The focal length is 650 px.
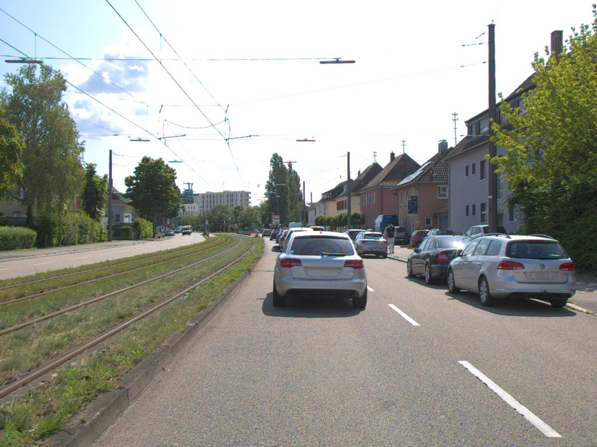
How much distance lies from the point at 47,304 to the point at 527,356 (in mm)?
8123

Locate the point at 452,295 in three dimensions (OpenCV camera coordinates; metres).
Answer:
(3.70, 1.65, 15.61)

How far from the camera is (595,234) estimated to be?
20547 mm

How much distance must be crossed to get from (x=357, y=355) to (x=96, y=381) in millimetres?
3269

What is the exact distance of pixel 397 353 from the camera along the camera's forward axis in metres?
8.05

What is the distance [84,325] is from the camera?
9243 millimetres

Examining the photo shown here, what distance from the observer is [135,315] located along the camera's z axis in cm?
1075

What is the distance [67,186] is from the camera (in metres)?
57.6

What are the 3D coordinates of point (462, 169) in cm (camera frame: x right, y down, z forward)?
(1214, -386, 4816)

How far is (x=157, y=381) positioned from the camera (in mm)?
6644

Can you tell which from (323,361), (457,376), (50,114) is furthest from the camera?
(50,114)

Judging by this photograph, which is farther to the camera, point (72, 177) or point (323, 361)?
point (72, 177)

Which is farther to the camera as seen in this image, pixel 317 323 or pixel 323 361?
pixel 317 323

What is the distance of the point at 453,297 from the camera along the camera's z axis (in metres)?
15.1

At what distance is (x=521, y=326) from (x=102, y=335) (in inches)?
257

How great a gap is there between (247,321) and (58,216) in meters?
52.2

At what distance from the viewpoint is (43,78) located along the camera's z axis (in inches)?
2194

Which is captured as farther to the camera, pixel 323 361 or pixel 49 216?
pixel 49 216

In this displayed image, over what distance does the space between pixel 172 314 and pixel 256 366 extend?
316 centimetres

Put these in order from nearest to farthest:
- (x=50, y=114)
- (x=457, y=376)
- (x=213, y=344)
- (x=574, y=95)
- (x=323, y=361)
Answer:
(x=457, y=376), (x=323, y=361), (x=213, y=344), (x=574, y=95), (x=50, y=114)

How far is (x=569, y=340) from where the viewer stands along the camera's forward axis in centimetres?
919

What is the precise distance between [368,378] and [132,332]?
11.7ft

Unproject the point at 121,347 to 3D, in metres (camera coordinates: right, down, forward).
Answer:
(-2.03, 1.36, 7.56)
